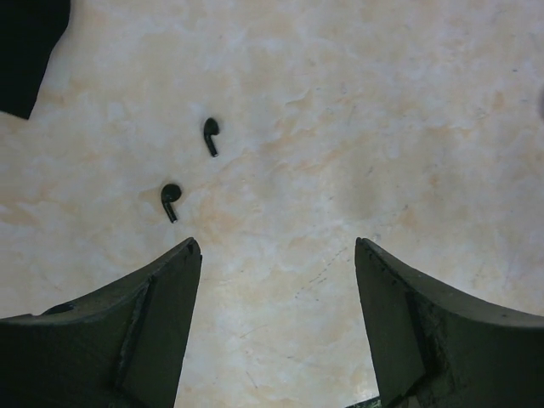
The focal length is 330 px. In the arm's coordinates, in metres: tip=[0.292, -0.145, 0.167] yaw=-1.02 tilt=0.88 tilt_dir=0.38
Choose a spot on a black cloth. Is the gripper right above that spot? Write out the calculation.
Black cloth: at (32, 25)
Where the gripper would land: (245, 225)
Offset right in the picture ≈ -0.158 m
Offset up in the picture ≈ 0.148 m
Picture right, in the arm's axes = (cos(yaw), sin(yaw)) = (cos(-1.02), sin(-1.02)) = (0.523, -0.852)
Picture up, in the arm's axes = (-sin(yaw), cos(yaw)) = (0.852, 0.523)
Move = offset right × picture right + offset up × picture up = -0.158 × (0.523, -0.852) + 0.148 × (0.852, 0.523) = (0.043, 0.212) m
Goal = tip + move = (0.292, -0.145) + (0.043, 0.212) = (0.335, 0.067) m
Length of the move = √(0.043² + 0.212²) = 0.216 m
Lined up (within 0.02 m)? 0.216 ≥ 0.02, so no
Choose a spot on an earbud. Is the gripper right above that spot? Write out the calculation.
Earbud: at (171, 193)
Where the gripper would land: (245, 225)
Offset right in the picture ≈ -0.064 m
Offset up in the picture ≈ 0.028 m
Picture right, in the arm's axes = (cos(yaw), sin(yaw)) = (cos(-1.02), sin(-1.02)) = (0.523, -0.852)
Picture up, in the arm's axes = (-sin(yaw), cos(yaw)) = (0.852, 0.523)
Move = offset right × picture right + offset up × picture up = -0.064 × (0.523, -0.852) + 0.028 × (0.852, 0.523) = (-0.010, 0.069) m
Goal = tip + move = (0.292, -0.145) + (-0.010, 0.069) = (0.282, -0.076) m
Length of the move = √((-0.010)² + 0.069²) = 0.070 m
Lined up (within 0.02 m)? 0.070 ≥ 0.02, so no
